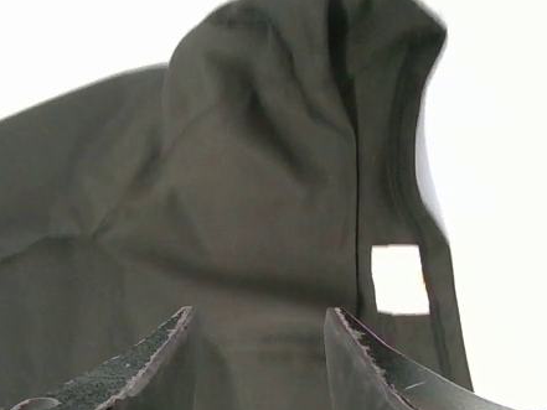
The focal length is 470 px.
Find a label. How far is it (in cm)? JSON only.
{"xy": [401, 279], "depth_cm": 24.2}
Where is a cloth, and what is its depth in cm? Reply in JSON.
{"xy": [232, 178], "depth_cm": 25.2}
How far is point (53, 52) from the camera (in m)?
0.30
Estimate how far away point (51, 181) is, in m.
0.32
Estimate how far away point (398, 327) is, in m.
0.25
